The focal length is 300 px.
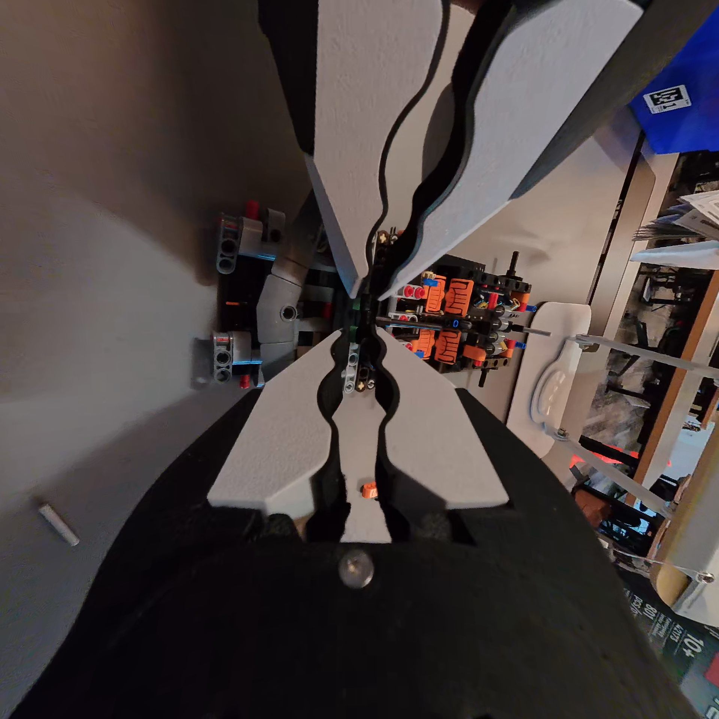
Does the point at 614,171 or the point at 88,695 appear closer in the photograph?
the point at 88,695

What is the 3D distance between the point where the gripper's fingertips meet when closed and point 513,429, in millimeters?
304

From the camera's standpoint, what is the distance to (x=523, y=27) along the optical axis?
2.41 inches

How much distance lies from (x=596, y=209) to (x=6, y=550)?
1.748 feet

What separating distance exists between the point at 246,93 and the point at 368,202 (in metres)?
0.09

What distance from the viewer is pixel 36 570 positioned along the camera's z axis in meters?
0.13

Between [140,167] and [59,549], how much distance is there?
164 millimetres

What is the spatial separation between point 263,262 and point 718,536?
1.322 ft

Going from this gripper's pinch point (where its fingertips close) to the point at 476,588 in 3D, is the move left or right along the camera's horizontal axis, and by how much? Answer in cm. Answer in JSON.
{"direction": "right", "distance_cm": 1.8}

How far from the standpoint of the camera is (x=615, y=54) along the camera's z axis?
65 millimetres

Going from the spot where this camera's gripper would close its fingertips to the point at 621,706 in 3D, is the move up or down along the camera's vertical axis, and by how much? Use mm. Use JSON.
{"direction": "down", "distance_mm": 58}

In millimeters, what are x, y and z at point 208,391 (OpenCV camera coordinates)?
(-76, 16, 151)

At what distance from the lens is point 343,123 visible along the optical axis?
0.246 ft

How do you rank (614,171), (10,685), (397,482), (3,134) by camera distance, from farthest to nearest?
(614,171)
(10,685)
(3,134)
(397,482)

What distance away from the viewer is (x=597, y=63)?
2.59 inches

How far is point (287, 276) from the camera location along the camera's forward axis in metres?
0.12

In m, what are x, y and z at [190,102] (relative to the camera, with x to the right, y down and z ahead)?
(-0.066, -0.100, 0.118)

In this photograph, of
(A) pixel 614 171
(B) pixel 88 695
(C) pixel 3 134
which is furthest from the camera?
(A) pixel 614 171

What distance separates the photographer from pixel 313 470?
6.9 cm

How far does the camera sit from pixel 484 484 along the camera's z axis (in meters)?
0.07

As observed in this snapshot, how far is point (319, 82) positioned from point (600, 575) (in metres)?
0.11

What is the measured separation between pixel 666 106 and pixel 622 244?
15.9 cm

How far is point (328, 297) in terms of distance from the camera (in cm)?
15.8

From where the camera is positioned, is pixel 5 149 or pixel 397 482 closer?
pixel 397 482

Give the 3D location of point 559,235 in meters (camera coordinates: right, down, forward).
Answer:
(0.208, -0.129, 0.313)

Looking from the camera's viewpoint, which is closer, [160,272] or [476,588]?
[476,588]

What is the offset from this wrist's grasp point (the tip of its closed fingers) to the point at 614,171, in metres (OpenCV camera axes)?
(0.292, -0.201, 0.194)
